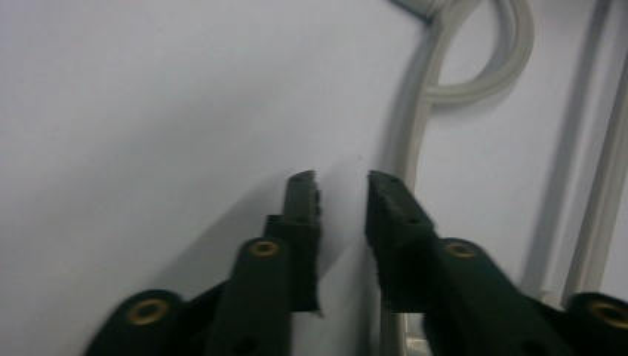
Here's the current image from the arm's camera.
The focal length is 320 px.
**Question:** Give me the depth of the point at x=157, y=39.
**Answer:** Measured from the camera, the point at x=157, y=39 is 14.4 centimeters away.

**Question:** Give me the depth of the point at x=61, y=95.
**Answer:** Measured from the camera, the point at x=61, y=95 is 12.6 centimeters away.

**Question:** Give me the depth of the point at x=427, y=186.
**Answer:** Measured from the camera, the point at x=427, y=186 is 14.3 centimeters away.

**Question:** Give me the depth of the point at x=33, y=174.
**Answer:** Measured from the camera, the point at x=33, y=174 is 11.3 centimeters away.

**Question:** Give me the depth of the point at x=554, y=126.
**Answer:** Measured from the camera, the point at x=554, y=126 is 17.2 centimeters away.

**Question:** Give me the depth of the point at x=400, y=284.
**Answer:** Measured from the camera, the point at x=400, y=284 is 7.6 centimeters away.

